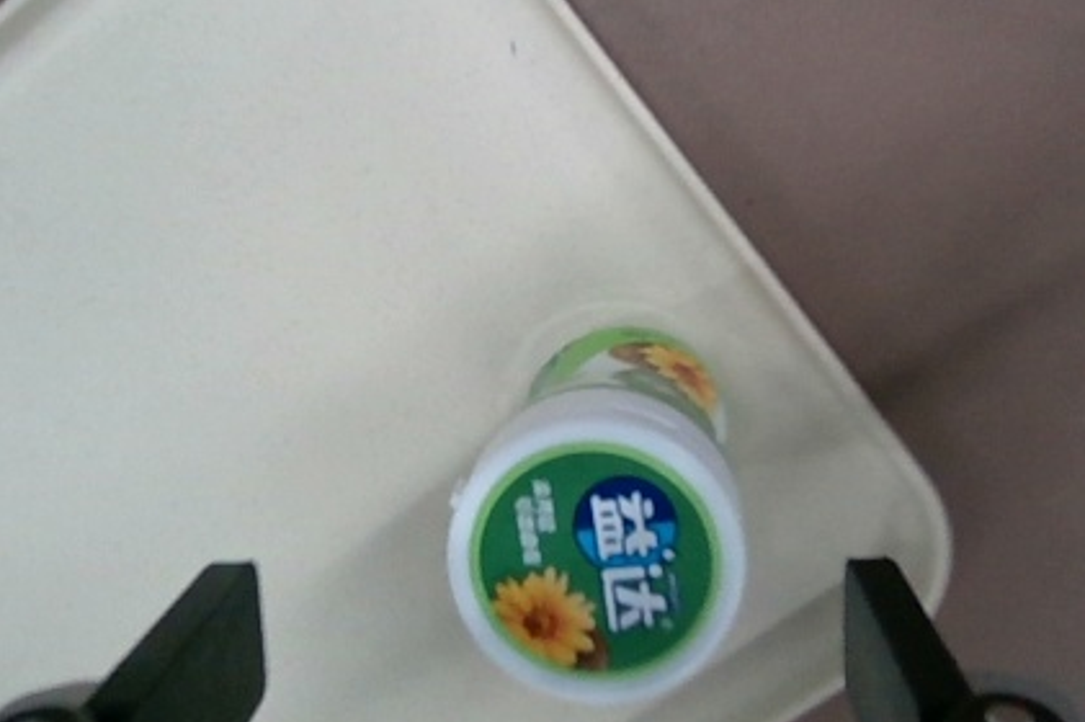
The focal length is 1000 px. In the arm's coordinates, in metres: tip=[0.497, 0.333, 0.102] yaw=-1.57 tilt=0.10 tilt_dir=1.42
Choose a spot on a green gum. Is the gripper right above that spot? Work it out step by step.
Green gum: pixel (596, 542)
Where the gripper would land: (577, 527)
Error right in the picture ~ 0.003 m
Error up in the picture ~ -0.003 m
Picture right, in the arm's axes = (cos(yaw), sin(yaw)) = (cos(-1.57), sin(-1.57)) = (0.001, -1.000)
Picture up, in the arm's axes = (-sin(yaw), cos(yaw)) = (1.000, 0.001)
Move = error right * picture right + error up * picture up = 0.003 * (0.001, -1.000) + (-0.003) * (1.000, 0.001) = (-0.003, -0.003) m
Target = tip + move = (0.497, 0.333) + (-0.003, -0.003) = (0.494, 0.330) m
Distance to move = sqrt((-0.003)**2 + (-0.003)**2) = 0.004 m
Lined up (within 0.02 m)? 0.004 < 0.02, so yes
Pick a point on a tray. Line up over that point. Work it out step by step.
Tray: pixel (179, 279)
Where the gripper would land: (577, 527)
Error right in the picture ~ -0.121 m
Error up in the picture ~ 0.029 m
Picture right, in the arm's axes = (cos(yaw), sin(yaw)) = (cos(-1.57), sin(-1.57)) = (0.001, -1.000)
Picture up, in the arm's axes = (-sin(yaw), cos(yaw)) = (1.000, 0.001)
Move = error right * picture right + error up * picture up = -0.121 * (0.001, -1.000) + 0.029 * (1.000, 0.001) = (0.029, 0.121) m
Target = tip + move = (0.497, 0.333) + (0.029, 0.121) = (0.526, 0.454) m
Distance to move = sqrt(0.029**2 + 0.121**2) = 0.124 m
Lined up before the move (within 0.02 m)? 0.124 >= 0.02, so no
